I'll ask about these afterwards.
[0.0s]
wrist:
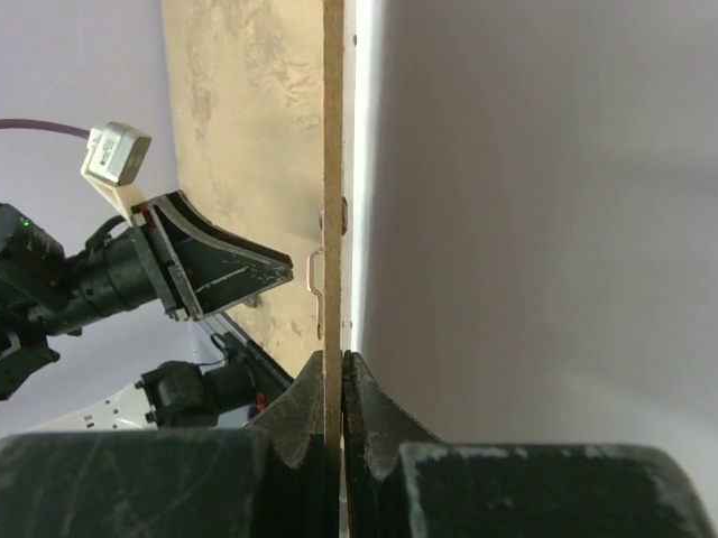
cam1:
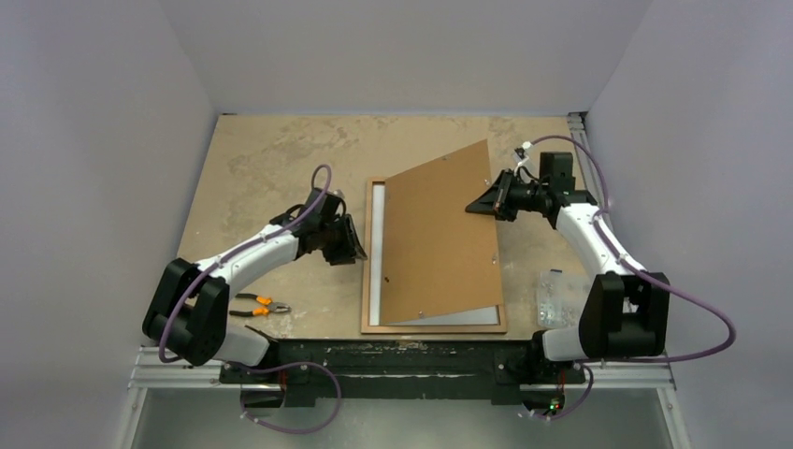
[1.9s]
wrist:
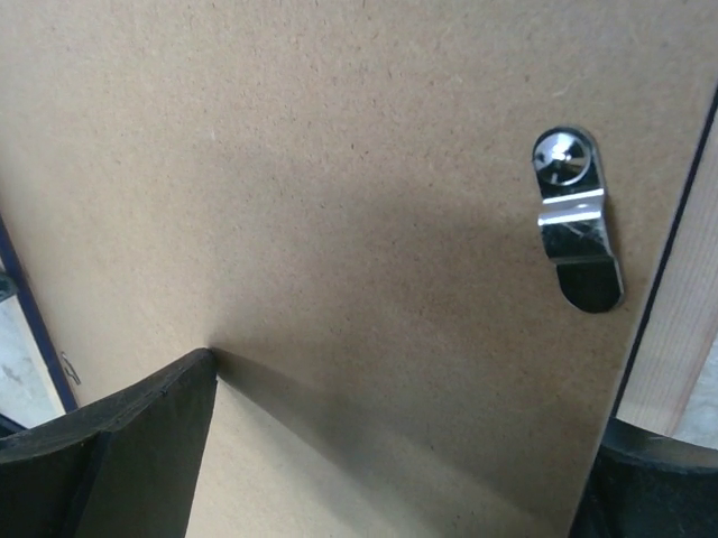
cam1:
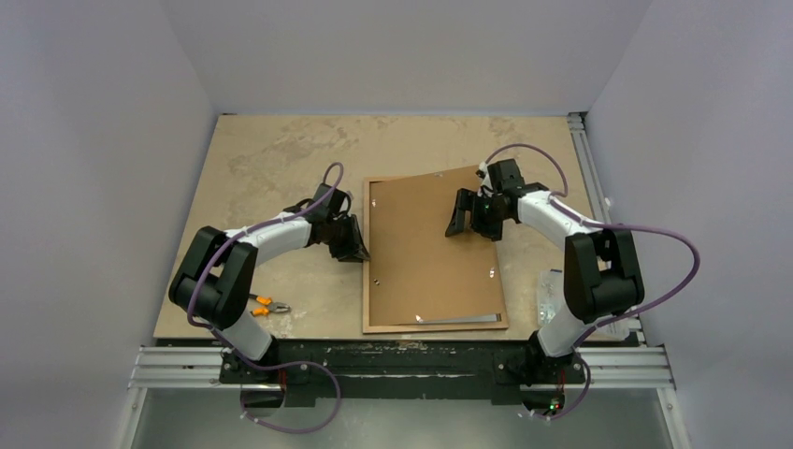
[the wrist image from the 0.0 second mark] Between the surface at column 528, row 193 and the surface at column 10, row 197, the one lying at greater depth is the surface at column 10, row 197.
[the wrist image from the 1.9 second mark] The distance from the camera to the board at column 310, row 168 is 9.6 cm.
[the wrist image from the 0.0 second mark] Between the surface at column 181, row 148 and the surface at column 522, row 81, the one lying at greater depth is the surface at column 181, row 148.
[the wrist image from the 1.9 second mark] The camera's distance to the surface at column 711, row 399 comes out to 14.9 cm.
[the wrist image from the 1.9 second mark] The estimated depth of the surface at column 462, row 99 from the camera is 7.1 cm.
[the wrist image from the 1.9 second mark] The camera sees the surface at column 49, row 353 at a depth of 29.8 cm.
